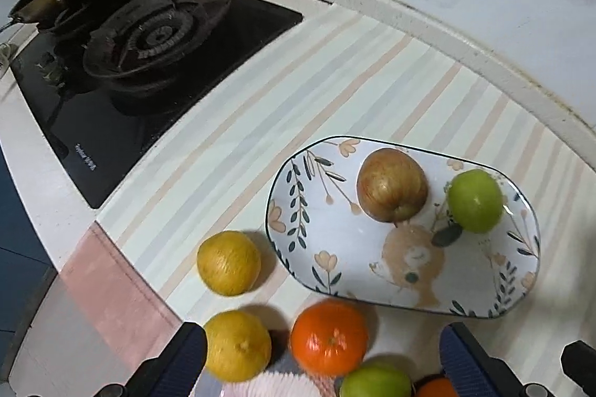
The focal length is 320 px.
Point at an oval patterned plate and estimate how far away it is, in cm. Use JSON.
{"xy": [320, 241], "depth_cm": 30.5}
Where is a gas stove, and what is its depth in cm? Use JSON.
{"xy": [151, 36], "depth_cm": 38.6}
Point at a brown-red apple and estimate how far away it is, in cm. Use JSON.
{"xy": [391, 185], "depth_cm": 25.8}
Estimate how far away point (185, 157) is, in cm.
34.2
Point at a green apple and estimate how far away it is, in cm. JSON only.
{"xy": [474, 200], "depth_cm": 26.6}
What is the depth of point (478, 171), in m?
0.28
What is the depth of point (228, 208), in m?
0.32
